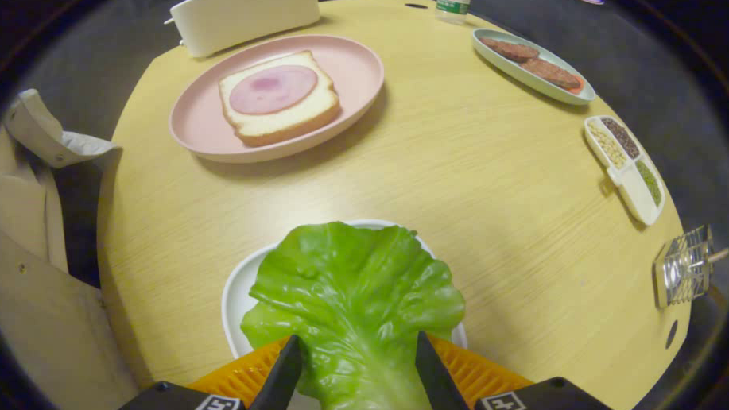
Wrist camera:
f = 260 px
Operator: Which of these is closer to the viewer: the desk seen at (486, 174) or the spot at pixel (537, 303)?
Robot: The spot at pixel (537, 303), I think.
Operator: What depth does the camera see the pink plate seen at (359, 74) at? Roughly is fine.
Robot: 23 centimeters from the camera.
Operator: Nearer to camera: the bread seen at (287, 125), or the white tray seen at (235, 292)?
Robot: Should be the white tray.
